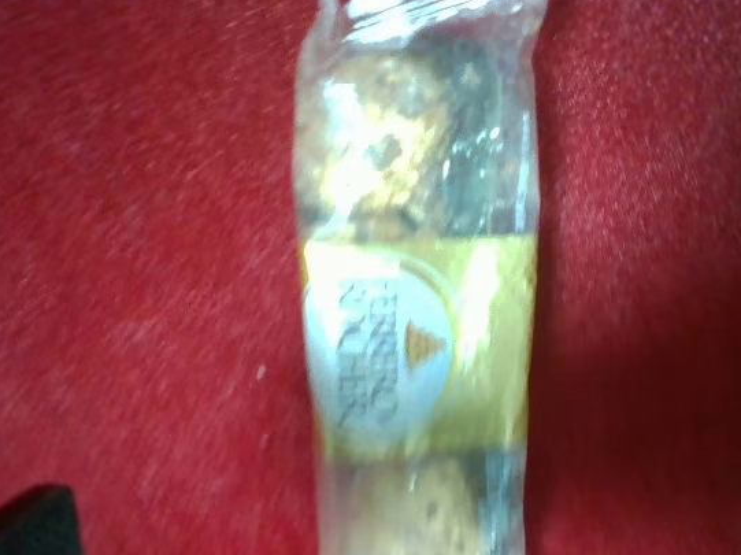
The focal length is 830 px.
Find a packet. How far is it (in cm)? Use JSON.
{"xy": [415, 184], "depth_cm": 15.6}
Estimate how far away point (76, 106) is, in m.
0.18
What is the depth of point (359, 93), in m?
0.15
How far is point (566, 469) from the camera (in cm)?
20.1
